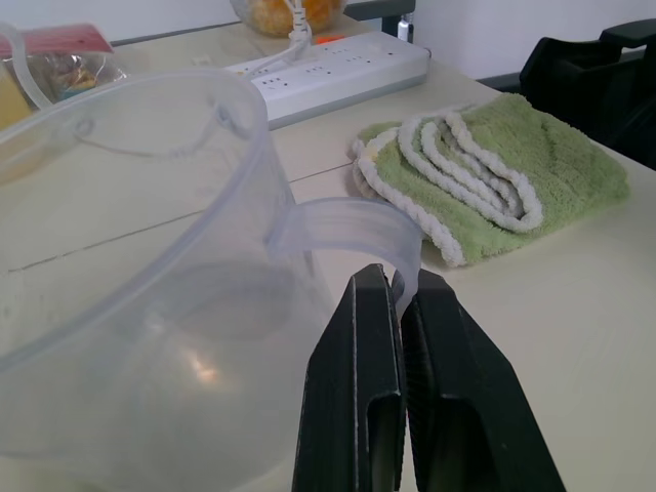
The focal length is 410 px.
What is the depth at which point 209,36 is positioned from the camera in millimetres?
506

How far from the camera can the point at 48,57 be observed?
34.4 centimetres

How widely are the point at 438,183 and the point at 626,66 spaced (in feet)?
2.487

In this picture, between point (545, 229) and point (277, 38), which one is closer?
point (545, 229)

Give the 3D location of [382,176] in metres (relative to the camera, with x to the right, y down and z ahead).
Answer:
(0.035, -0.043, 0.250)

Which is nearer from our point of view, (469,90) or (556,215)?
(556,215)

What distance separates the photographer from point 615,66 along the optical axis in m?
0.729

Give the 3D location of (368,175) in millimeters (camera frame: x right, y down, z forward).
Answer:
(27, -44, 249)

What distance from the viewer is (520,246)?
21.7 centimetres

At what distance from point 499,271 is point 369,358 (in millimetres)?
167

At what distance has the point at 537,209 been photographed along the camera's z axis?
0.717 ft

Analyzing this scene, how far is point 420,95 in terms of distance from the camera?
36.8 centimetres

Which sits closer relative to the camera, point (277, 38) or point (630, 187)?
point (630, 187)

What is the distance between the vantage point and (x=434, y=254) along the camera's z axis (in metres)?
0.217

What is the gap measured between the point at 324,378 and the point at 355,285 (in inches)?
0.84

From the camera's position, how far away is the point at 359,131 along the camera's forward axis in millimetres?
320

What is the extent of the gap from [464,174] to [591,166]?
83 millimetres
